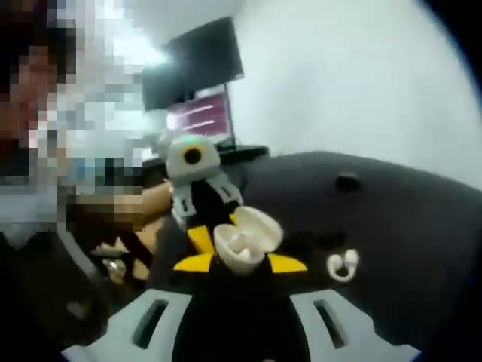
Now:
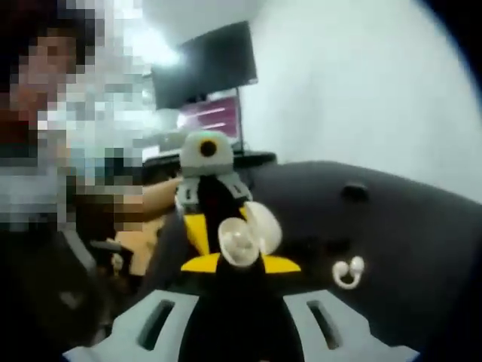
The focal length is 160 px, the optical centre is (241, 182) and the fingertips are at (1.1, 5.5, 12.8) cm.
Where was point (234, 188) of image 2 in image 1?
[224, 192]
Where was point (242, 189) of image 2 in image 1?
[232, 192]
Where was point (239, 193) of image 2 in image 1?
[230, 197]
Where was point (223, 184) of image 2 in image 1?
[212, 188]
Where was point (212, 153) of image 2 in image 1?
[197, 160]
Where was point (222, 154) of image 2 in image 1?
[207, 159]
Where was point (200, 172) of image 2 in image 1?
[187, 179]
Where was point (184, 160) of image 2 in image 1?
[171, 169]
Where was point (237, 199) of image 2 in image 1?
[227, 204]
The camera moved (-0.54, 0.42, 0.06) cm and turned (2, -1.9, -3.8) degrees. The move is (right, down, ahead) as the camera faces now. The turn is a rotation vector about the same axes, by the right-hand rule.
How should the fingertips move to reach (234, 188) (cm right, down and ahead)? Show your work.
Same point in image 1: (224, 192)
Lens distortion: small
Corrected for the turn = (224, 192) rotated by (-2, 1.9, 3.8) degrees = (228, 197)
Disparity in y = 197 - 188 = 9 px, too small to triangulate
Depth by eye ≈ 21.0 cm
Right of the camera = (x - centre x) · depth / focal length = (234 - 241) · 21.0 / 160 = -0.9 cm
Down from the camera = (y - centre y) · depth / focal length = (188 - 182) · 21.0 / 160 = 0.8 cm
Offset = (right, down, depth) - fingertips = (-0.9, 0.8, 21.0) - (1.1, 5.5, 12.8) = (-2.0, -4.7, 8.2) cm
Would the fingertips close on that exact spot? no
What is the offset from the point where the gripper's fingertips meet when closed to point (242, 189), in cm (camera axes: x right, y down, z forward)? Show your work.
Same point in image 1: (232, 192)
Lens distortion: small
Corrected for the turn = (232, 192) rotated by (-2, 1.9, 3.8) degrees = (236, 197)
Disparity in y = 197 - 189 = 8 px, too small to triangulate
Depth by eye ≈ 21.2 cm
Right of the camera ≈ 0.0 cm
Down from the camera ≈ 1.0 cm
Offset = (right, down, depth) - fingertips = (0.0, 1.0, 21.2) - (1.1, 5.5, 12.8) = (-1.1, -4.5, 8.4) cm
Would the fingertips close on that exact spot? no
